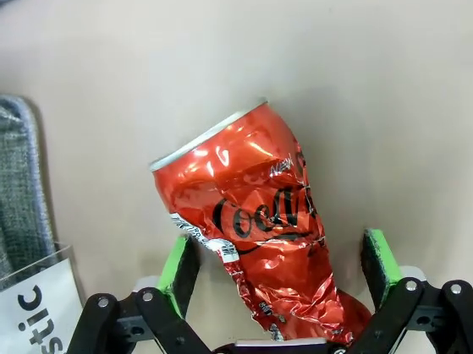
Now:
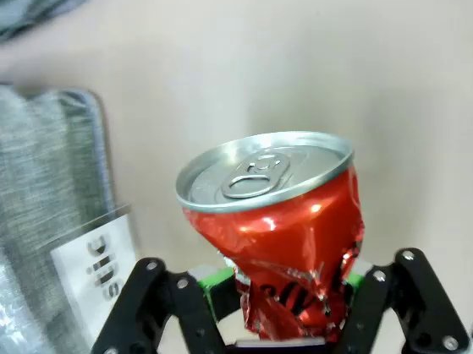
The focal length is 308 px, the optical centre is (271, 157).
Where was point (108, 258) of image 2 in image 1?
[46, 311]
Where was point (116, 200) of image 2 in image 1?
[56, 241]
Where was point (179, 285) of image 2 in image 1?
on the gripper
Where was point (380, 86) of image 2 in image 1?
[405, 118]
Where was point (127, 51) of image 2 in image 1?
[71, 50]
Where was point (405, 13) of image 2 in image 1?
[443, 22]
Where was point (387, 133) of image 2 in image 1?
[408, 182]
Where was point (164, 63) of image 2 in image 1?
[114, 69]
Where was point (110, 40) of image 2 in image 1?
[54, 36]
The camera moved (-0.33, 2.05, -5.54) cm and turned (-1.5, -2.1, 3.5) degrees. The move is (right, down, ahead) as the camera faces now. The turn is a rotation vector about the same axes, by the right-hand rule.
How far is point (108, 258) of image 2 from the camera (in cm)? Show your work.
Match in image 1: (46, 311)
Lens distortion: too large to triangulate
Estimated depth ≈ 18.6 cm
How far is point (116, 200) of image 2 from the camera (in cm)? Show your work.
Match in image 1: (56, 241)
Lens distortion: too large to triangulate
Estimated depth ≈ 21.0 cm
